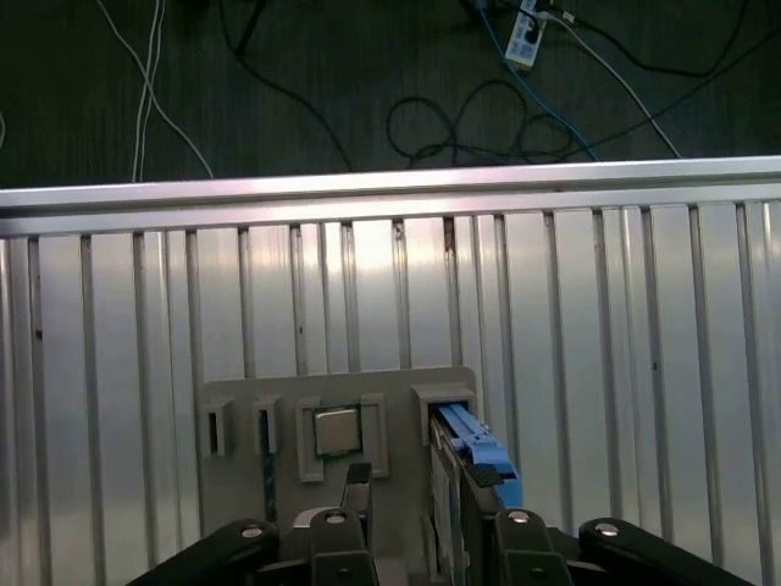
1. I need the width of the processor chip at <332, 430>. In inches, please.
1.3
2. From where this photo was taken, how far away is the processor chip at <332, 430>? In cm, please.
35.3
